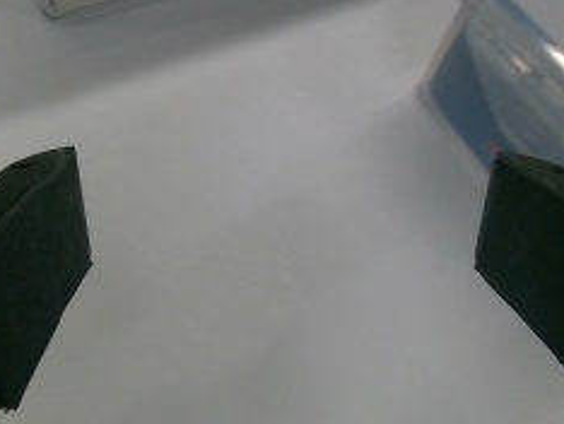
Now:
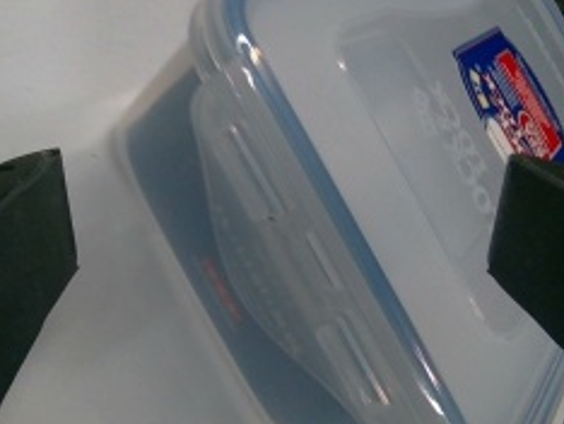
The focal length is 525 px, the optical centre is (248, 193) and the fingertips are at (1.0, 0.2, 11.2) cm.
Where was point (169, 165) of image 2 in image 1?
[459, 85]
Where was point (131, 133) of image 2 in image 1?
[430, 80]
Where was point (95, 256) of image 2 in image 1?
[400, 163]
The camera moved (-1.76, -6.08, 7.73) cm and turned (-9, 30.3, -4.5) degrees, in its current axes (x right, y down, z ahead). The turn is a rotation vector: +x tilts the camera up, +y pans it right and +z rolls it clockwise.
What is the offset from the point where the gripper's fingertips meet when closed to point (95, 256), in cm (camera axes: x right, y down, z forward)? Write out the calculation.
Same point in image 1: (400, 163)
Lens distortion: small
Corrected for the turn = (400, 163) rotated by (9, -30.3, 4.5) degrees = (121, 79)
Parallax in y = 79 − 256 = -177 px
Pixels from centre = 79 − 193 = -114 px
Depth = (focal length × move down − pixels from centre × move ahead) ÷ parallax = (525 × (-6.08) − (-114) × 7.73) ÷ (-177) = (-3192 − (-881.22)) ÷ (-177) = -2310.78 ÷ (-177) = 13.1 cm
Right of the camera = (x − centre x) × depth ÷ focal length = (95 − 248) × 13.1 ÷ 525 = -3.8 cm
Down from the camera = (y − centre y) × depth ÷ focal length = (256 − 193) × 13.1 ÷ 525 = 1.6 cm
From the fingertips = (right, down, depth) − fingertips = (-3.8, 1.6, 13.1) − (1.0, 0.2, 11.2) = (-4.8, 1.4, 1.9) cm
Between the fingers? no
